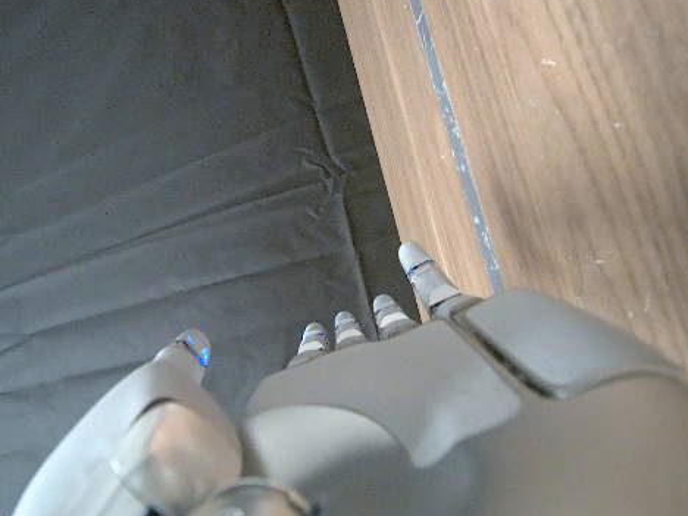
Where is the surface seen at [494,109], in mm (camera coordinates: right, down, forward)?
(86, -80, 209)

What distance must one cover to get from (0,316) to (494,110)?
2.448 feet

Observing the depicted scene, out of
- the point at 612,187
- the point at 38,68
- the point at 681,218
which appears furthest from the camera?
the point at 38,68

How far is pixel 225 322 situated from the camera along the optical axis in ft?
1.592

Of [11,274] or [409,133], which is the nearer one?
[409,133]

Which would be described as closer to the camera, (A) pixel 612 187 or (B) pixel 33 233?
(A) pixel 612 187

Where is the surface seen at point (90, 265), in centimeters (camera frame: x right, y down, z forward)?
(-42.7, 1.1, 49.4)

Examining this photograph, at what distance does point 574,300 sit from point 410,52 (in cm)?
23.4

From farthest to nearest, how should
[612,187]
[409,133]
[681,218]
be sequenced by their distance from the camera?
[409,133] → [612,187] → [681,218]

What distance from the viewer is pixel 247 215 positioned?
1.672ft

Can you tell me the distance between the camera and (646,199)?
5.28 inches

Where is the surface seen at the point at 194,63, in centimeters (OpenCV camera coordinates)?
(-26.2, -31.1, 54.4)

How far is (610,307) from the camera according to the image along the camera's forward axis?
0.161 m

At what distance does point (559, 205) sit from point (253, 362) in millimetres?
422

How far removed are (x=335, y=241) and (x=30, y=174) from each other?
0.560 m

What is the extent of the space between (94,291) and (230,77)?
0.402m

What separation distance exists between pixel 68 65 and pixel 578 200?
30.82 inches

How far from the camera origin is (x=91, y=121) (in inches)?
20.84

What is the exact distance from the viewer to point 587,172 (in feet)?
0.511

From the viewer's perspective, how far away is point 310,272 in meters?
0.502

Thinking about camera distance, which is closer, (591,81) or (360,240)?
(591,81)

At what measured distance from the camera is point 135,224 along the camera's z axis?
505mm

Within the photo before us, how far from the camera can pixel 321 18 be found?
0.555 metres
